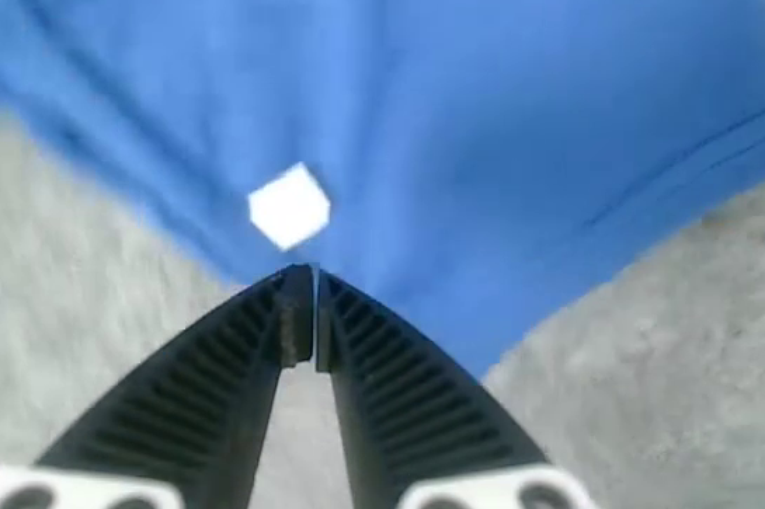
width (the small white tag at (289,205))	2.1 centimeters
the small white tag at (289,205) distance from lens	17.3 centimeters
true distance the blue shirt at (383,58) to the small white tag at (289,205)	4.7 centimeters
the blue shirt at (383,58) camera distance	15.9 centimeters
